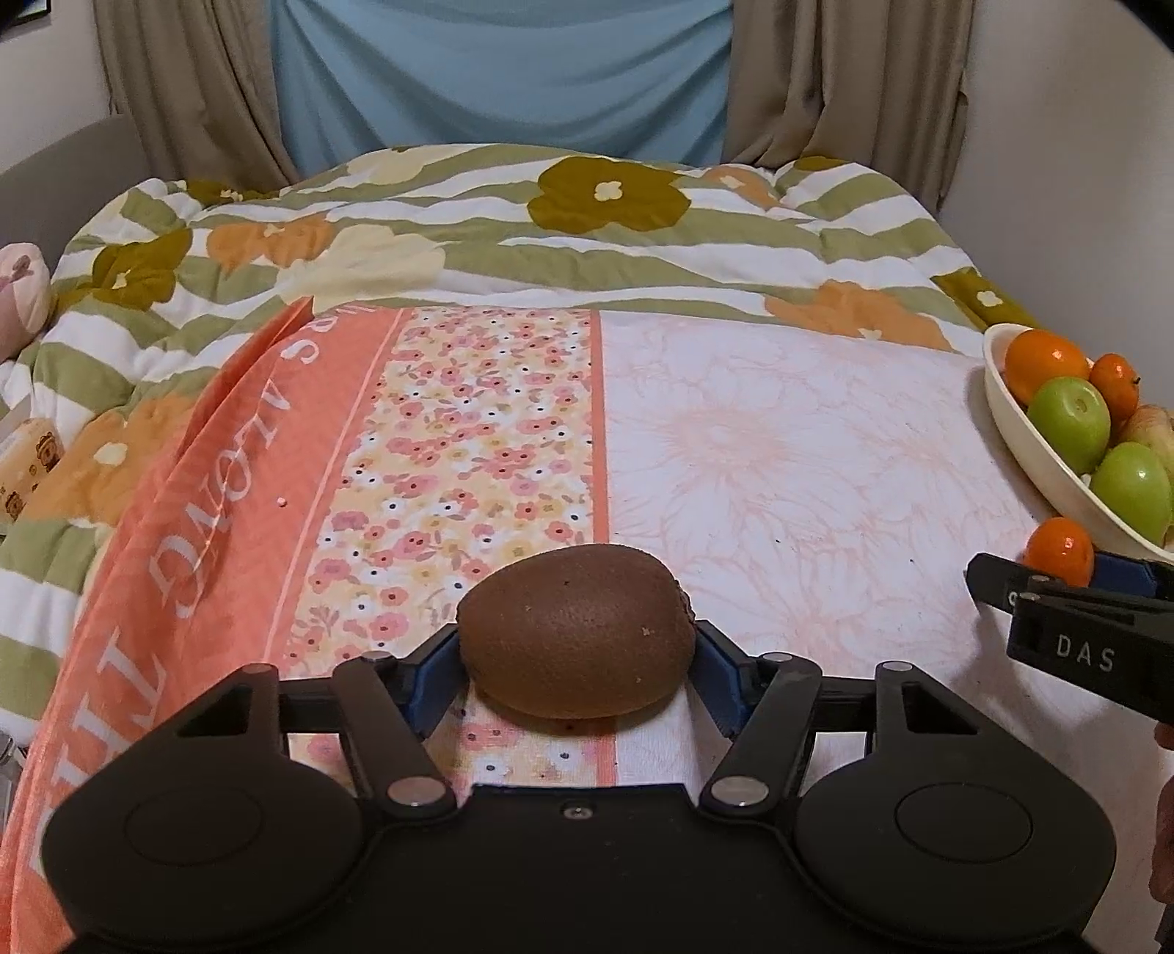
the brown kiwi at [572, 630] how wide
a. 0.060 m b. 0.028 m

a.

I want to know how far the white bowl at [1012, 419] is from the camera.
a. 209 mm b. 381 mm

a.

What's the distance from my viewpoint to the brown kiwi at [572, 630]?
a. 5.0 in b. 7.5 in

a.

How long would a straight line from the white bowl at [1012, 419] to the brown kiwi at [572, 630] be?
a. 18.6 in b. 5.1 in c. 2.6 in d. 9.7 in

d.

